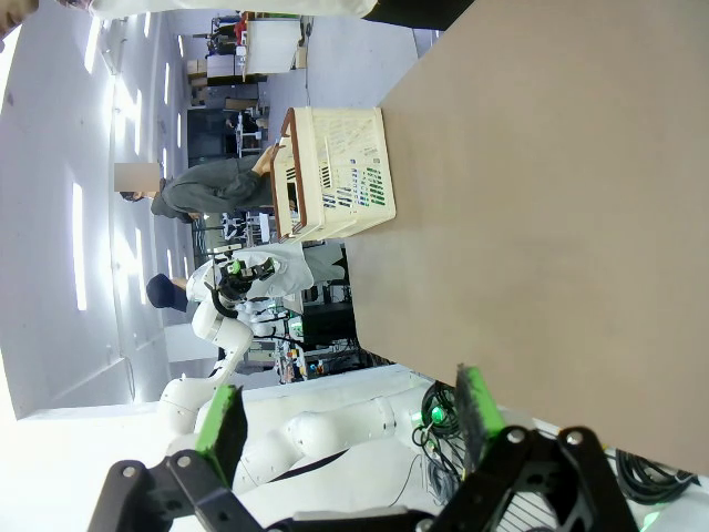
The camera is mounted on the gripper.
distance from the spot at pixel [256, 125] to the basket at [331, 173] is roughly 548.9 centimeters
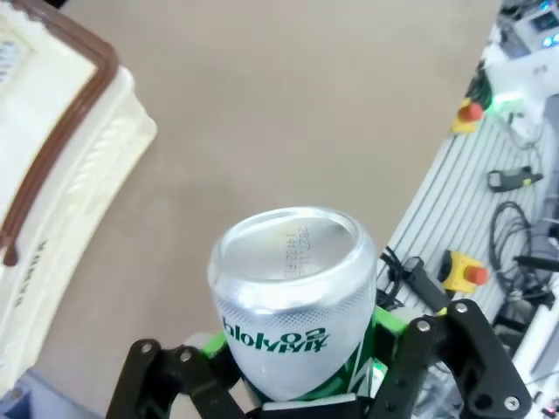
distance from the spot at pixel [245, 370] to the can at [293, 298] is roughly 4.2 centimeters
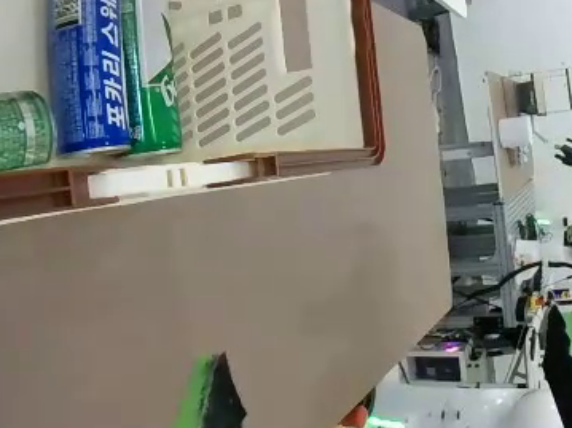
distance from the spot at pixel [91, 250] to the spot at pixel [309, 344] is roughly 33.9 centimeters
